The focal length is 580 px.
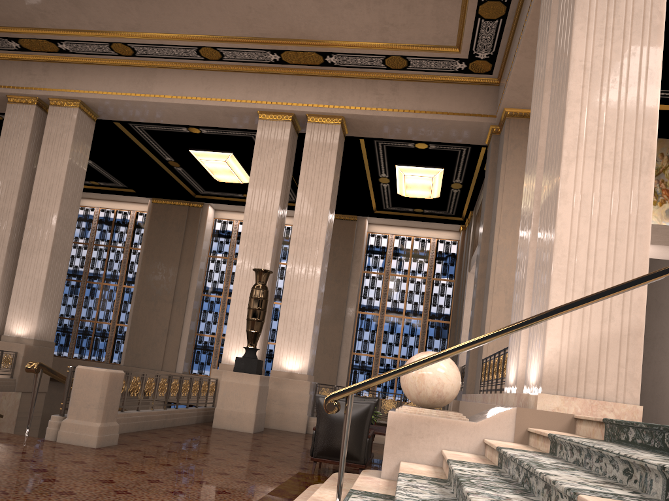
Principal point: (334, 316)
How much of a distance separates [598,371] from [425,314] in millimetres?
14008

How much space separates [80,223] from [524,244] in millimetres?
18254

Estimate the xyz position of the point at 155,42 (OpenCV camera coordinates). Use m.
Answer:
(-3.56, -5.47, 11.48)

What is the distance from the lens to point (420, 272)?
18491 millimetres

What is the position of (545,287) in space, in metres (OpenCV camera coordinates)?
(1.69, -0.23, 4.60)

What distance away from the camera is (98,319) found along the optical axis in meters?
19.7

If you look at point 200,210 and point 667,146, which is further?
point 200,210

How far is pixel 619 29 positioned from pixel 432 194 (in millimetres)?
10834

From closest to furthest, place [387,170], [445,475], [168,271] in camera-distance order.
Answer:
[445,475] < [387,170] < [168,271]

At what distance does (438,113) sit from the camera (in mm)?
11268

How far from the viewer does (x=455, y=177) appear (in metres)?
14.5

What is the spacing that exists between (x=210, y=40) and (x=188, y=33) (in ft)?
1.46

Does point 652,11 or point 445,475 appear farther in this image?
point 652,11

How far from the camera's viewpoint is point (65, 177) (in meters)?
12.3

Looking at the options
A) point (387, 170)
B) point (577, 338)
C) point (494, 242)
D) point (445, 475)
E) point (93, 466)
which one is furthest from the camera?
point (387, 170)

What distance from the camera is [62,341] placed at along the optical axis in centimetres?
1976

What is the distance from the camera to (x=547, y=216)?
4849mm

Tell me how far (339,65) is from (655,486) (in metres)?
11.0

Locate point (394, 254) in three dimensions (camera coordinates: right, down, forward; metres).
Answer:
(1.96, -2.03, 18.68)

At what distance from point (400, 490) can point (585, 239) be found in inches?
102

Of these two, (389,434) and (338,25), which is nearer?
(389,434)

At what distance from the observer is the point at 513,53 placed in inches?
369

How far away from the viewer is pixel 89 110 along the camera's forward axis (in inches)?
508
